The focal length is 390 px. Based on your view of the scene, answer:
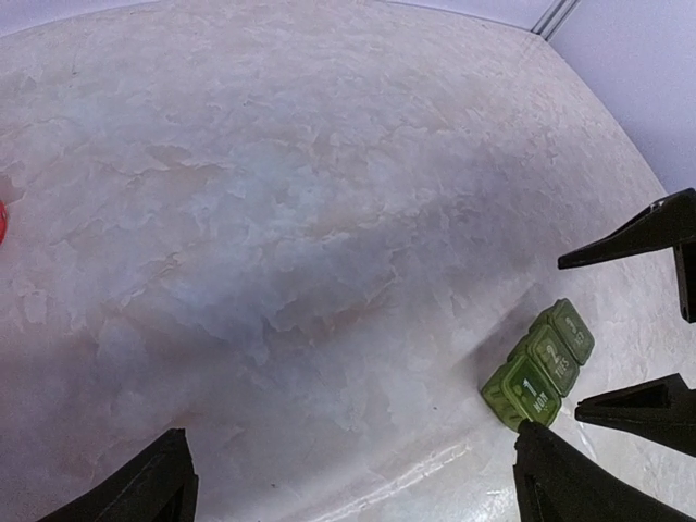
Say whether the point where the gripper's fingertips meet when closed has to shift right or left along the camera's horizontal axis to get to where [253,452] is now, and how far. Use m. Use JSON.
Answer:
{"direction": "left", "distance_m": 0.043}

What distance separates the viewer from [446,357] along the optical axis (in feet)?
0.667

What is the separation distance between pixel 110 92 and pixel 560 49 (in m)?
0.783

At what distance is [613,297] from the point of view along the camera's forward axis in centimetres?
28.4

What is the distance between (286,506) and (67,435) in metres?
0.102

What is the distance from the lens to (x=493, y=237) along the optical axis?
10.19 inches

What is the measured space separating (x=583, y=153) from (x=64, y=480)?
53.2cm

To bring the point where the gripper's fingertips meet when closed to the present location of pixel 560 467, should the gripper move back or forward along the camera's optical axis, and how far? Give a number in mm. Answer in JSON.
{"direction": "back", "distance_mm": 26}

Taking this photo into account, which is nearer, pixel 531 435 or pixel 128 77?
pixel 531 435

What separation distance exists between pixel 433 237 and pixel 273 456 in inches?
6.23

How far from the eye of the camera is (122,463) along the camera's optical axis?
12.8cm

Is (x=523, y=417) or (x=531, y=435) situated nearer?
(x=531, y=435)

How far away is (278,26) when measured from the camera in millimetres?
297

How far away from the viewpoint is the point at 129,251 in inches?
6.71

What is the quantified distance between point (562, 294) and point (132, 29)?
0.403 metres

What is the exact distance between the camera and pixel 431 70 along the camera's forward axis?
0.341 m

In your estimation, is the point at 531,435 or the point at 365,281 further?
the point at 365,281

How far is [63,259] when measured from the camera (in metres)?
0.155

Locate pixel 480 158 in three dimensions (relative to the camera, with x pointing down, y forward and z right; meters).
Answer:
(-0.085, 0.297, 0.108)

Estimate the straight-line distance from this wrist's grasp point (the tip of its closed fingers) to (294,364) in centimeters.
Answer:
8.5

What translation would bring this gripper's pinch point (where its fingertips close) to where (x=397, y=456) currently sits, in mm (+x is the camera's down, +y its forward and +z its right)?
(44, 75, 22)

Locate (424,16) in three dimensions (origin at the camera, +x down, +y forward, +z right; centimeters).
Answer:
(-30.7, 40.9, 9.5)

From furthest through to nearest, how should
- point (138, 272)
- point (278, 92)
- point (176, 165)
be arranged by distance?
point (278, 92), point (176, 165), point (138, 272)

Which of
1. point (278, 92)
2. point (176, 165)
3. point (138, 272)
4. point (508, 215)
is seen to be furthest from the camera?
point (508, 215)

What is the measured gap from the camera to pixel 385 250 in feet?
0.727

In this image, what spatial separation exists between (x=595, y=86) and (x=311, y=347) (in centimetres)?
74.2

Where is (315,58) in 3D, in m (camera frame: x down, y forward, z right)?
(-0.169, 0.289, -0.028)
